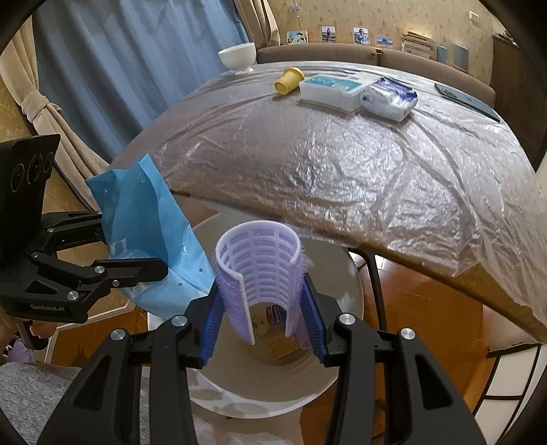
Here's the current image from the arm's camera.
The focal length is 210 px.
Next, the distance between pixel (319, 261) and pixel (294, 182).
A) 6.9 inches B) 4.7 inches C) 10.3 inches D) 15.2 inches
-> B
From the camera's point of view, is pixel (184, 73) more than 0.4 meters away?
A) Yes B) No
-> A
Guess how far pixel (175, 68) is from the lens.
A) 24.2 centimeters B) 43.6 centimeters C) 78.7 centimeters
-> C
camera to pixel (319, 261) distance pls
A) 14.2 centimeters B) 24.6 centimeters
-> B
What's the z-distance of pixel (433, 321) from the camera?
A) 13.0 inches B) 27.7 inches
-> B
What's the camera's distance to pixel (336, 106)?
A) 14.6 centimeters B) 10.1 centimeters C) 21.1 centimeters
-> C
